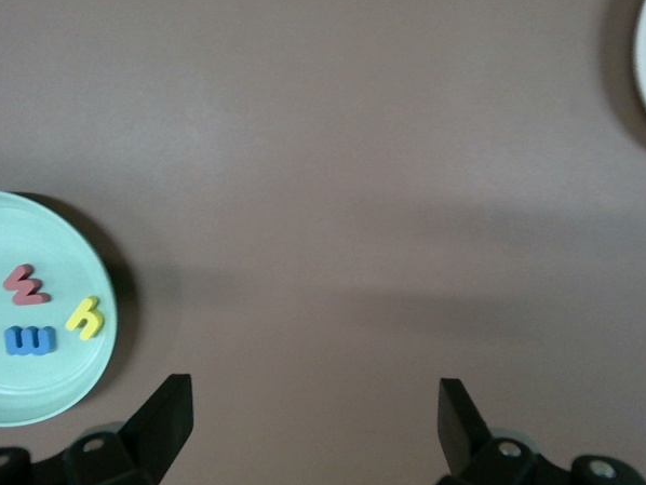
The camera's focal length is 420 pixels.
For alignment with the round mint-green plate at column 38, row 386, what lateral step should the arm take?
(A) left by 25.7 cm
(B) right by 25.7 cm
A
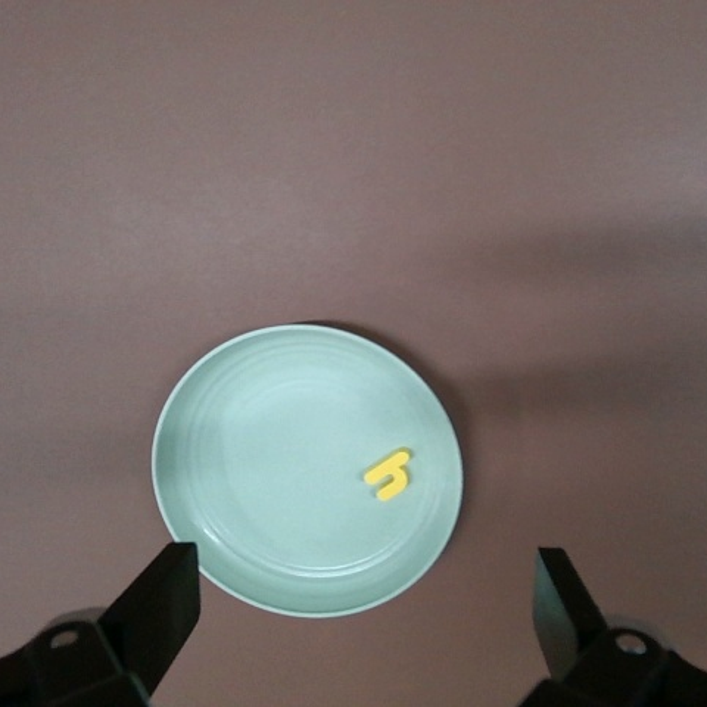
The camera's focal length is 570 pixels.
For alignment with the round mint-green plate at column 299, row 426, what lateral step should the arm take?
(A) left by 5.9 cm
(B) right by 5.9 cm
A
